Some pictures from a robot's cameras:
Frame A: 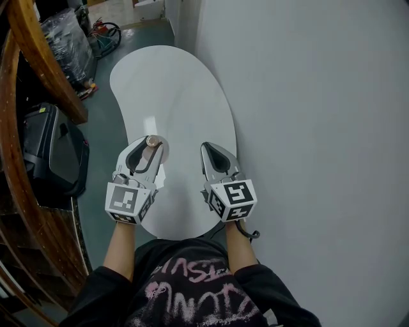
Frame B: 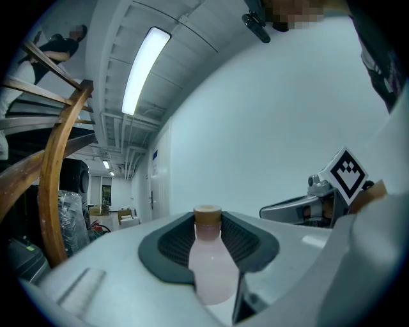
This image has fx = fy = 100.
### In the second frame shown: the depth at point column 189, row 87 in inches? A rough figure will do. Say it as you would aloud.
Thirty-nine inches

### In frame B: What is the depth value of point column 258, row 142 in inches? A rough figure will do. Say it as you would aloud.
Seventeen inches

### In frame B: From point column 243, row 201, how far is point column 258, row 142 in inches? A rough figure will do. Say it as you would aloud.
Twelve inches

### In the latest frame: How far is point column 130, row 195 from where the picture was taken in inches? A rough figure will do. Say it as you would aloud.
One hundred thirty-five inches

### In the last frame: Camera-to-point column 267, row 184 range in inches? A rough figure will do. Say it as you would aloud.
Fifteen inches

